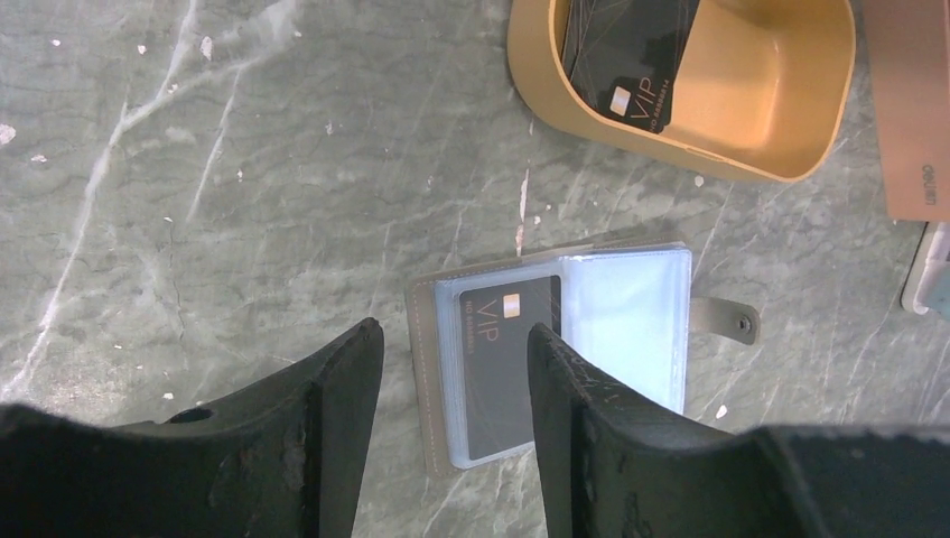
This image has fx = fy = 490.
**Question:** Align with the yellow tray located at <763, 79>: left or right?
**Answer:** right

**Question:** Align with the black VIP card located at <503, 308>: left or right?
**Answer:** right

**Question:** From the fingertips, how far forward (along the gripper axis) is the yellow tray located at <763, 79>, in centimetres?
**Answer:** about 18.8 centimetres

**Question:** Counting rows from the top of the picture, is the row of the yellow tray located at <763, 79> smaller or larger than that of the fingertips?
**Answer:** smaller

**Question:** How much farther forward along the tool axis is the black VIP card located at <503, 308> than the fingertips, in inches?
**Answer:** about 1.9 inches

